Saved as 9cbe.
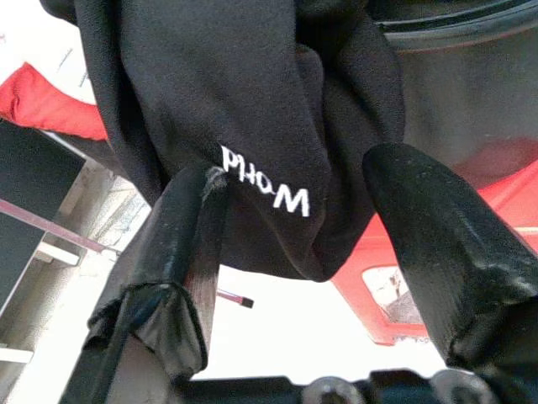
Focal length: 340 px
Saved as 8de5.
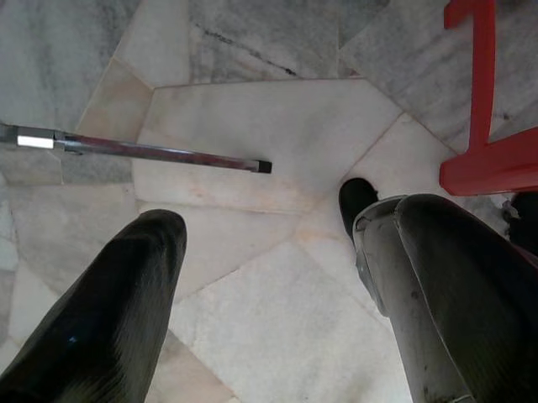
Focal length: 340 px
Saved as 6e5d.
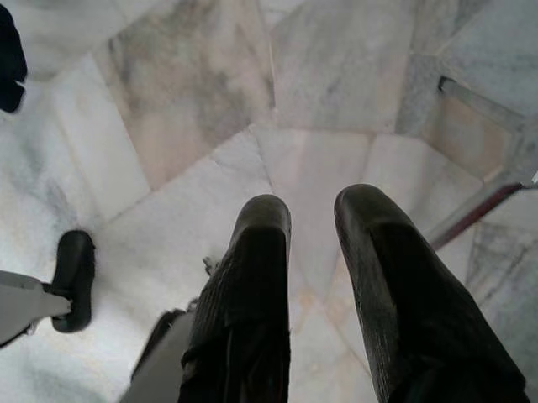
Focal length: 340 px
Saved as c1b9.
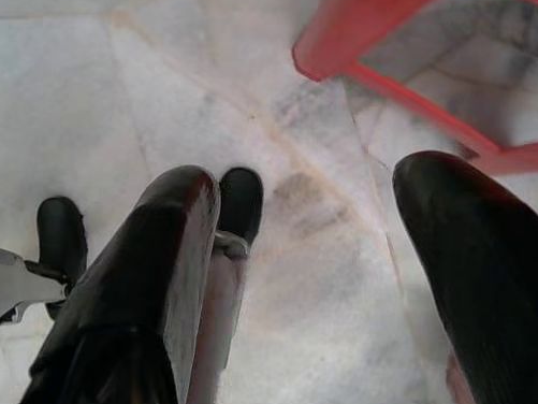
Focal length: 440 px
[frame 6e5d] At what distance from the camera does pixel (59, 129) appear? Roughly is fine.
26 inches
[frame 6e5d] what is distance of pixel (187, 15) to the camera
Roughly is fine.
27 inches
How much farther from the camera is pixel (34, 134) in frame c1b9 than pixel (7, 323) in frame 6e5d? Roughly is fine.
7 inches
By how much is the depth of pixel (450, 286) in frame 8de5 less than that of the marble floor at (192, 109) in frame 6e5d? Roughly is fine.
23 inches
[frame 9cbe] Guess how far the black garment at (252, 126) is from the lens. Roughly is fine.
4 inches
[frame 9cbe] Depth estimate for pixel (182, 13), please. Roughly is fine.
4 inches
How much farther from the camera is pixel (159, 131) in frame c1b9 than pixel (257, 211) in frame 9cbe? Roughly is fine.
21 inches
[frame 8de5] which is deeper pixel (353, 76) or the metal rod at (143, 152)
pixel (353, 76)
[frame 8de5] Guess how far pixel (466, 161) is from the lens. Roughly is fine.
21 inches
